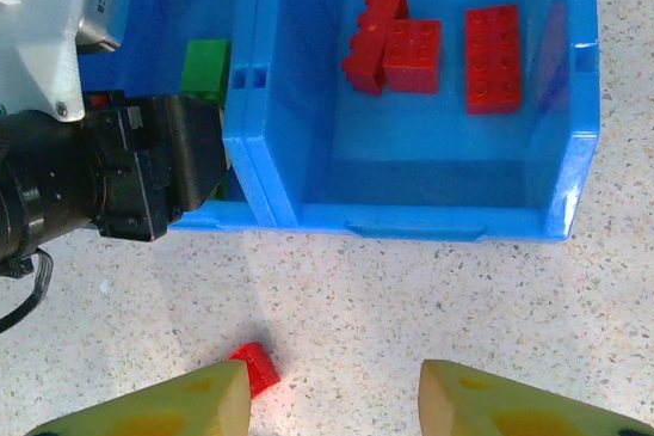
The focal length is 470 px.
**If the image is rotated 180 degrees, which side of the green lego seen at x=207, y=65 does the red lego seen at x=493, y=44 end up on: right or left?
1. left 2. right**
1

**Were this image turned on its side clockwise, would the red lego seen at x=493, y=44 be shown above or below the green lego seen at x=207, y=65?
1. above 2. below**
2

